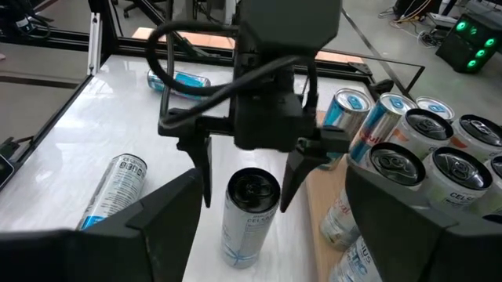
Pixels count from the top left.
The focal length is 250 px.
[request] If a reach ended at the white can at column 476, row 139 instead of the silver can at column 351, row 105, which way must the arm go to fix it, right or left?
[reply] left
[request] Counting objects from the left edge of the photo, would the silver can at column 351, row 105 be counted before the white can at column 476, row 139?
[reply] yes
